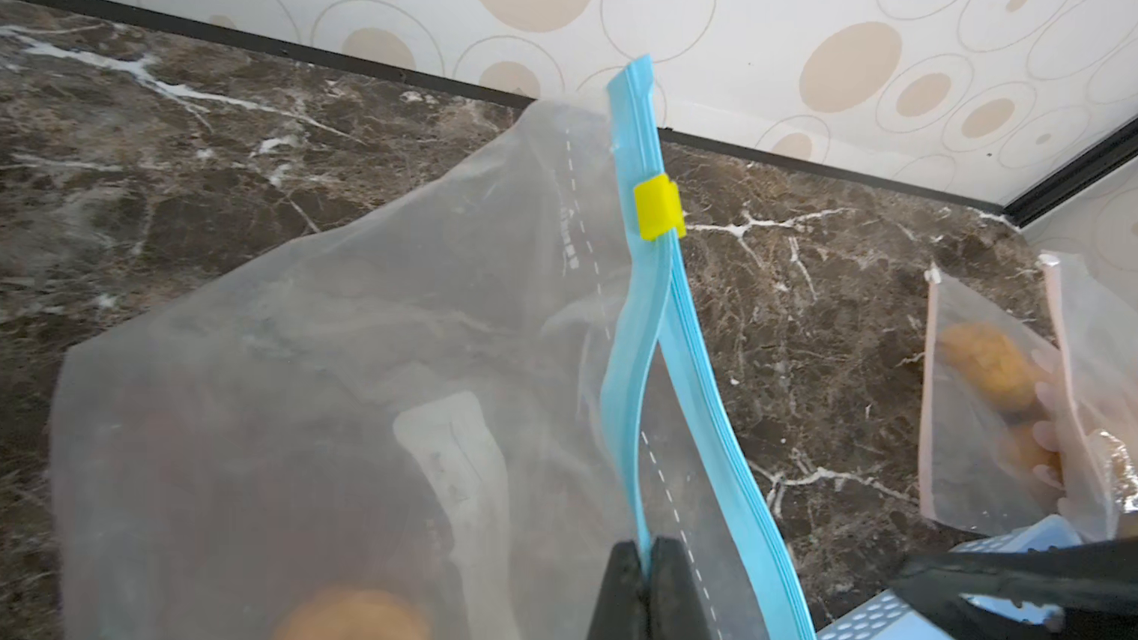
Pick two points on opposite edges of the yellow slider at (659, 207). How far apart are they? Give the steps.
True size: about 1.4 cm
Edge pixels: (654, 178), (664, 234)
Size in the image = sqrt((664 - 654)^2 + (234 - 178)^2) = 57 px
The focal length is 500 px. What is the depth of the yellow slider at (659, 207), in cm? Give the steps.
Distance = focal length * true size / size in the image = 500 * 1.4 / 57 = 12.3 cm
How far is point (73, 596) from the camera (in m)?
0.223
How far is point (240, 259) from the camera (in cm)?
30.9
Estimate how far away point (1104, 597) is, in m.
0.133
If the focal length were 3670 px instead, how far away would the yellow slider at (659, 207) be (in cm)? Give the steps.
Distance = focal length * true size / size in the image = 3670 * 1.4 / 57 = 90.1 cm
